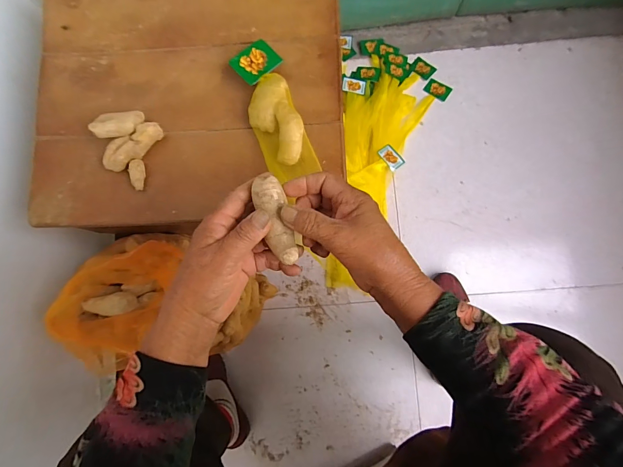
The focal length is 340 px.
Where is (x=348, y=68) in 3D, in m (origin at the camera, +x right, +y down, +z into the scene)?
(0.092, -0.410, 0.851)

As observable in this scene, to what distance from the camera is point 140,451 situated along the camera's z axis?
261mm

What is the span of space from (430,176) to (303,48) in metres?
0.48

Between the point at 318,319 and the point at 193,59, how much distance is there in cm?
56.8

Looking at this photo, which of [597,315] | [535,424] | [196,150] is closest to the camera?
[535,424]

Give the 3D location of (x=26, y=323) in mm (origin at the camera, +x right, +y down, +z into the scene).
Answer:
(-410, 130, 495)

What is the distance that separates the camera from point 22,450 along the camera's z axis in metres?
0.47

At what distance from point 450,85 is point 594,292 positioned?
0.59 m

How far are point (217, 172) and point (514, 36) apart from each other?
2.823 ft

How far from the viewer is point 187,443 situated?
0.960ft

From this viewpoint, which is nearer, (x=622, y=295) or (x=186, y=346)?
(x=186, y=346)

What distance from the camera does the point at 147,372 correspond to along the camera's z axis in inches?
10.63

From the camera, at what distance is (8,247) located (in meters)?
0.48

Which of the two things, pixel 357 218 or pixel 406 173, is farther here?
pixel 406 173

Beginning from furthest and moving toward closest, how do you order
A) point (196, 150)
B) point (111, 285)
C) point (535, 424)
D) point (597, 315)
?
1. point (597, 315)
2. point (111, 285)
3. point (196, 150)
4. point (535, 424)

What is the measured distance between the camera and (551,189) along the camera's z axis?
81.4cm

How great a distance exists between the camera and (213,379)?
0.72 meters

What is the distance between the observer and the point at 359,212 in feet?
0.94

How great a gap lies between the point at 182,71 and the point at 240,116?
0.334ft

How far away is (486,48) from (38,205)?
3.210 feet

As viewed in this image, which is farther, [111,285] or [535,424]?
[111,285]

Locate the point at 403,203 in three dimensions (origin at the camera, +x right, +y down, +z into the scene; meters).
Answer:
(0.222, -0.072, 0.827)

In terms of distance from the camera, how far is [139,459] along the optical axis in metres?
0.26
